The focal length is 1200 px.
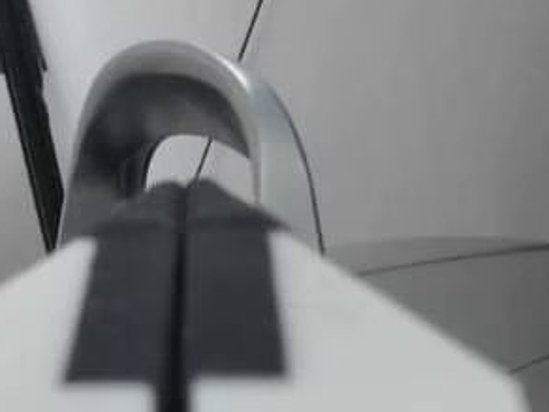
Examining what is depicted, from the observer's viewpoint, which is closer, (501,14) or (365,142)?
(501,14)

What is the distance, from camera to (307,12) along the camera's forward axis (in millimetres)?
534

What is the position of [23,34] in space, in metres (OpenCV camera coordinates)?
(-0.169, -0.116, 0.798)

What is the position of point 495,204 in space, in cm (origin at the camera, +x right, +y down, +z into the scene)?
(8.4, -0.1, 46.9)

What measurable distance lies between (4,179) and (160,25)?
246 millimetres

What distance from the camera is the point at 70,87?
0.769 metres

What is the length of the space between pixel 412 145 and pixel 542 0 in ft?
0.322

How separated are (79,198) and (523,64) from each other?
196 millimetres

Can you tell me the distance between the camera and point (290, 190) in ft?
0.741

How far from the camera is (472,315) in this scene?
0.323 m

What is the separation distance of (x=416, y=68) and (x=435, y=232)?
0.069 metres

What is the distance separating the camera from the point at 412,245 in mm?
403

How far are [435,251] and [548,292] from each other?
0.180 ft

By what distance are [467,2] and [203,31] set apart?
0.198m

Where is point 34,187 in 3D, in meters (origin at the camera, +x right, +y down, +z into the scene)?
(-0.168, -0.013, 0.830)

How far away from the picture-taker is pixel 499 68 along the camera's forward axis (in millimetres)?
447

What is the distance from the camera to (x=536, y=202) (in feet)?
1.479

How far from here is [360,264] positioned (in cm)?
37.7

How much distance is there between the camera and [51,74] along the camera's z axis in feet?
2.587
